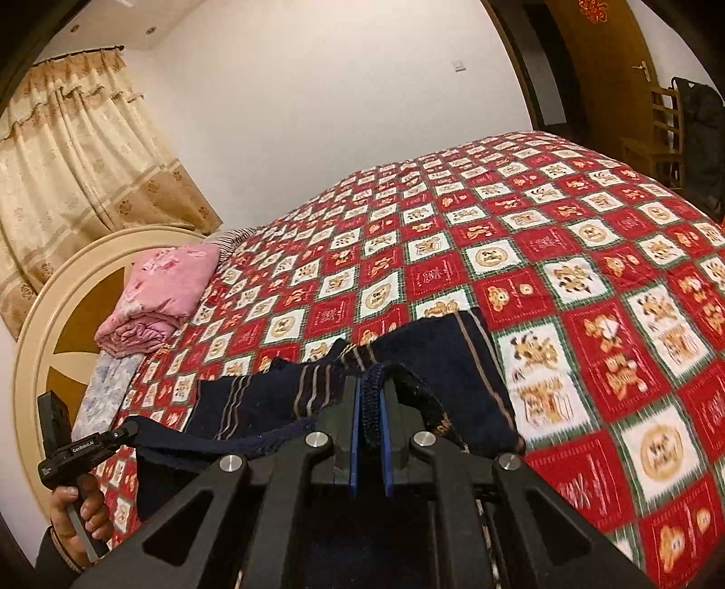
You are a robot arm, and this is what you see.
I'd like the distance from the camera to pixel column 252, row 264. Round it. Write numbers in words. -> Thirty-six inches.
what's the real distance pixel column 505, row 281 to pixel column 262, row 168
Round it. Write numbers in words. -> Seventy-six inches.
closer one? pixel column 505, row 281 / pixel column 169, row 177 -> Pixel column 505, row 281.
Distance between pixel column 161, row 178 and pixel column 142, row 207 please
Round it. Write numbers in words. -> Nine inches.
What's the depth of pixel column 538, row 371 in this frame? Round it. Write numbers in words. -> Nine inches.
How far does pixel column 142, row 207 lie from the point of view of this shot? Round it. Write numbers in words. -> Forty-four inches.
